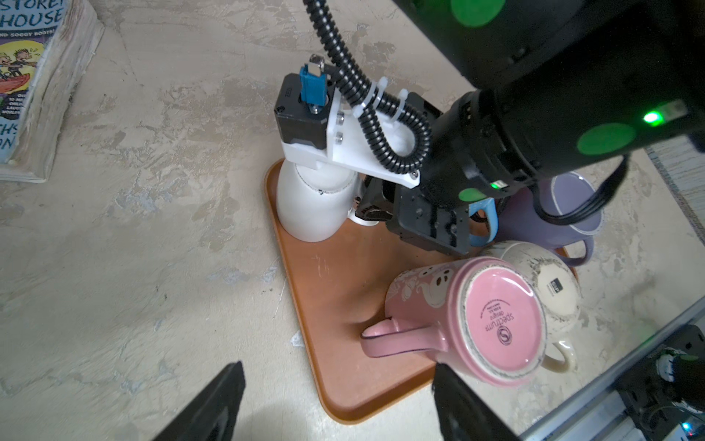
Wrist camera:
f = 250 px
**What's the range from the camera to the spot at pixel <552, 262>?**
Looks like 240 millimeters.

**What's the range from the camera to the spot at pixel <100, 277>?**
Looks like 233 millimeters.

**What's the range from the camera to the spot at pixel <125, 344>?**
Looks like 223 millimeters.

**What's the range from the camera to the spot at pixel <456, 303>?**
Looks like 177 millimeters.

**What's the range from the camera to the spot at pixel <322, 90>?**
Looks like 129 millimeters.

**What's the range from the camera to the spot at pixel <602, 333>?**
Looks like 344 millimeters.

